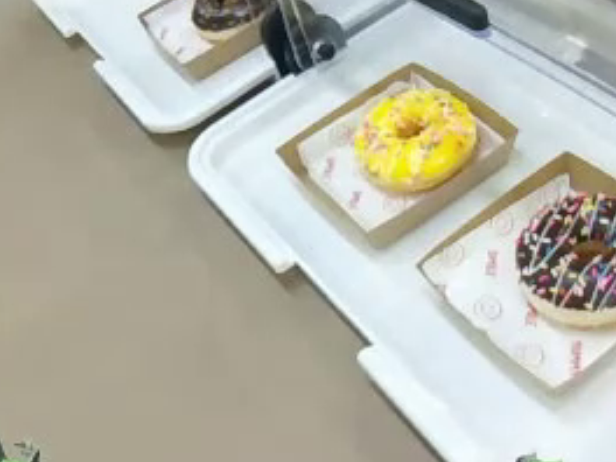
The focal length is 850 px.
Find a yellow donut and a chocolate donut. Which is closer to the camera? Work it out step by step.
Yellow donut: pixel (416, 136), depth ≈ 62.5 cm
Chocolate donut: pixel (589, 250), depth ≈ 49.3 cm
Depths: 49.3 < 62.5
Answer: chocolate donut
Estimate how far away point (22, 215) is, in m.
0.778
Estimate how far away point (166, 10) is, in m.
0.883
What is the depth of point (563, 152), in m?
0.557
